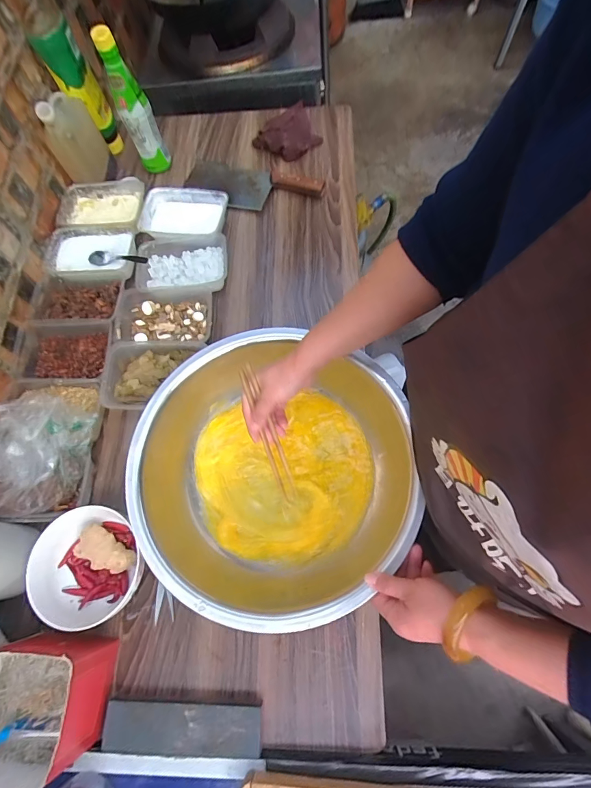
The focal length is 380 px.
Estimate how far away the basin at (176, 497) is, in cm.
54.3
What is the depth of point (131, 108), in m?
0.715
